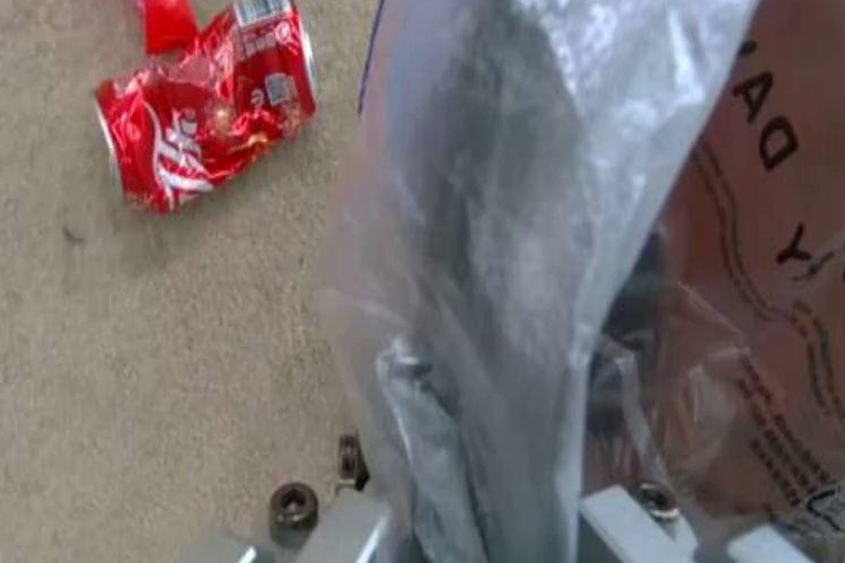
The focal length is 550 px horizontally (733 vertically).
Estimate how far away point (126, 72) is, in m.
0.338
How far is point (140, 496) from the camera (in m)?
0.337
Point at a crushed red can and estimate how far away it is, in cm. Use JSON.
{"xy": [205, 99], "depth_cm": 32.8}
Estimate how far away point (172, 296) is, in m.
0.345
